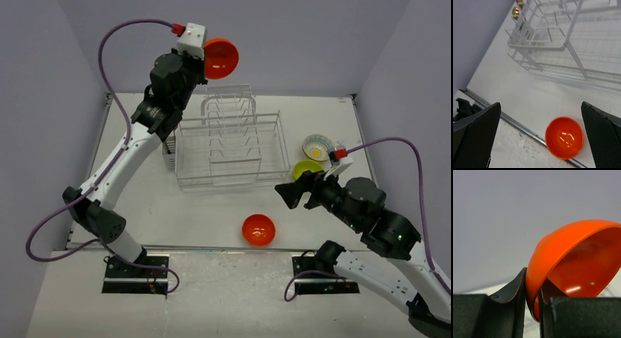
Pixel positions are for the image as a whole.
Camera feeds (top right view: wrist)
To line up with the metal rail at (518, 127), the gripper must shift left.
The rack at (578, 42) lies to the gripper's right.
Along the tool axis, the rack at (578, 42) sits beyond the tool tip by 38.7 cm.
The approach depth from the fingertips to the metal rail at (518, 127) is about 12.8 cm.
